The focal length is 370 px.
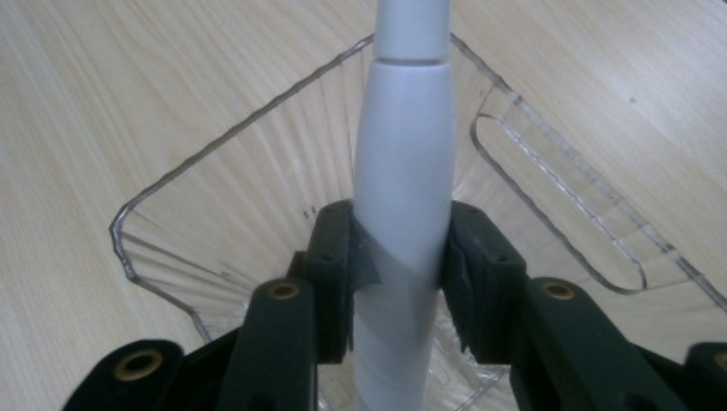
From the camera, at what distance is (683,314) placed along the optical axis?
18.3 centimetres

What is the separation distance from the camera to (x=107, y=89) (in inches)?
8.73

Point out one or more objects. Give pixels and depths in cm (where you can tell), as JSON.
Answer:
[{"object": "clear container", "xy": [163, 194]}, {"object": "electric toothbrush", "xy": [403, 197], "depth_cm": 8.3}]

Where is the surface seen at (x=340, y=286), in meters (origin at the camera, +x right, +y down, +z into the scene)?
(-0.004, 0.016, 0.073)

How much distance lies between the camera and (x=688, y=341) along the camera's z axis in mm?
179

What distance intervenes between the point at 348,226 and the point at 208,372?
0.042 meters

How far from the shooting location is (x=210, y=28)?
240 millimetres

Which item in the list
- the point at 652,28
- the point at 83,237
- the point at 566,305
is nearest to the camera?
the point at 566,305

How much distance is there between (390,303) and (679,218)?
0.650 feet

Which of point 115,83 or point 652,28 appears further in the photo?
point 652,28

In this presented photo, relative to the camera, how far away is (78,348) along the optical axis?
0.563 ft

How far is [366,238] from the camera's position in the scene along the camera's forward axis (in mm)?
90

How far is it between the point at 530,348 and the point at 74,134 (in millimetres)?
250

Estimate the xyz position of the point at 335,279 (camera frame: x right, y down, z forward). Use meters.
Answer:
(-0.005, 0.015, 0.072)

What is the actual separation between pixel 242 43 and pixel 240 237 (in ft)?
0.420

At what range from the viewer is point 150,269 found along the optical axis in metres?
0.185

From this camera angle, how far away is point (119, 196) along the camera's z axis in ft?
0.651

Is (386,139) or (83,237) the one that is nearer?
(386,139)
